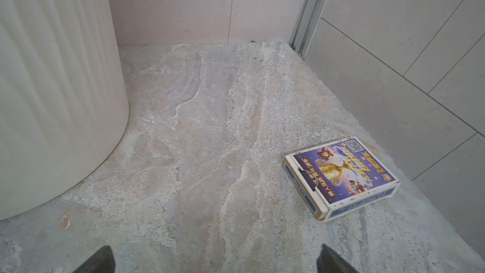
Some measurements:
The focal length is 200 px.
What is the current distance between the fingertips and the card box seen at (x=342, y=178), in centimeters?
15.8 cm.

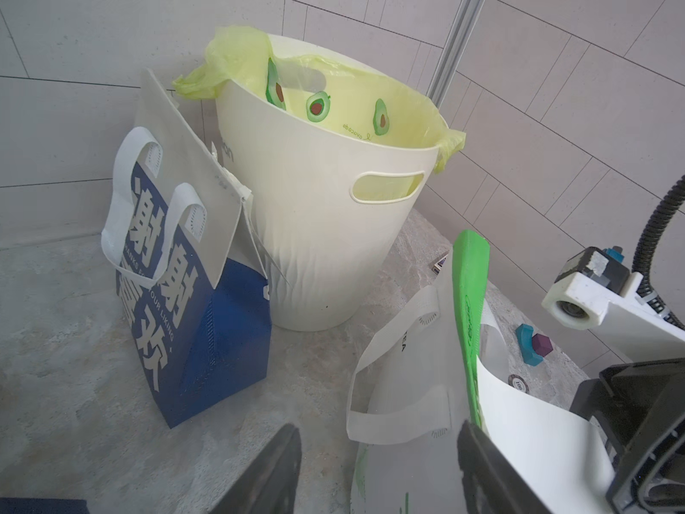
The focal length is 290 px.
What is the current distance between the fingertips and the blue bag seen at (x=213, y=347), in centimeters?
23.5 cm.

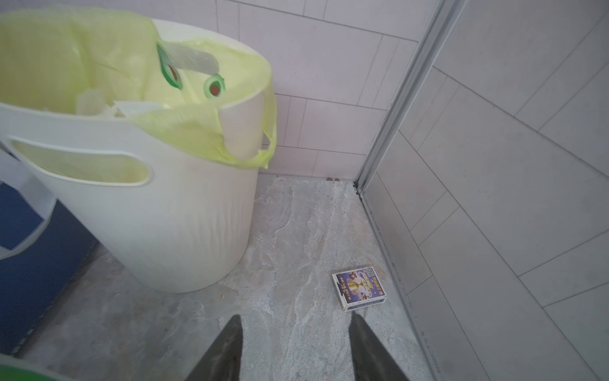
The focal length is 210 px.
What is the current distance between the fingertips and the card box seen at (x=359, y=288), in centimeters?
35.3 cm.

